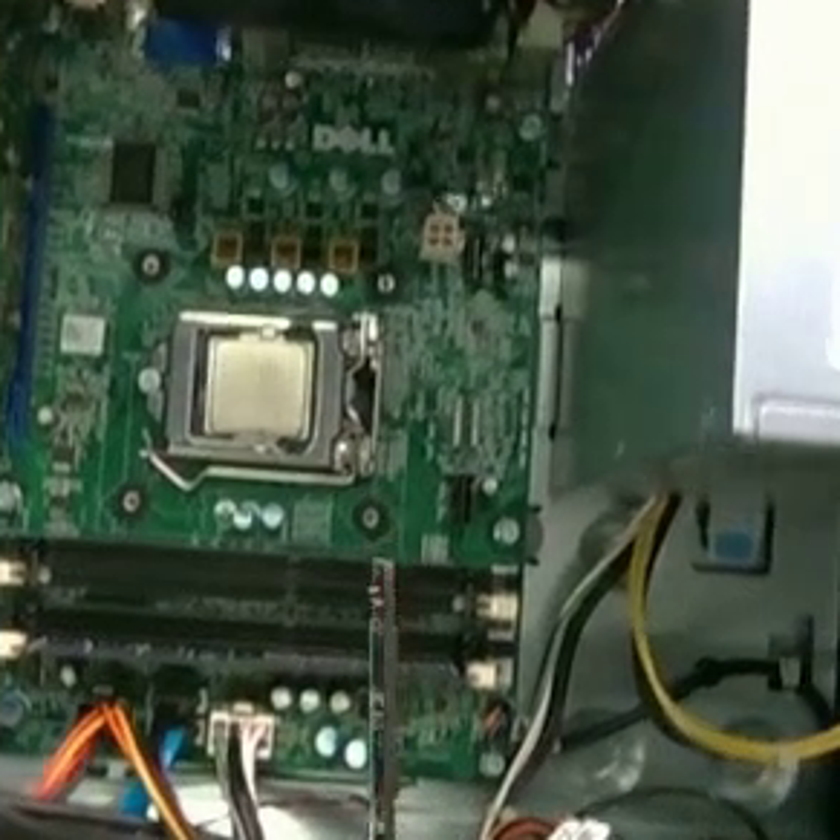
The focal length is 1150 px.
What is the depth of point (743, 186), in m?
0.228
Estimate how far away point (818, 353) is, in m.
0.225
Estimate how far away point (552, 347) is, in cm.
37.5
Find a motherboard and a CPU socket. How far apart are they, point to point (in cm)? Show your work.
Motherboard: at (157, 327), depth ≈ 36.2 cm
CPU socket: at (272, 396), depth ≈ 35.7 cm
Difference across the image ≈ 4.3 cm
Depth difference = 36.2 - 35.7 = 0.5 cm
Distance = sqrt(difference across the image^2 + depth difference^2) = sqrt(4.3^2 + 0.5^2) = 4.3 cm
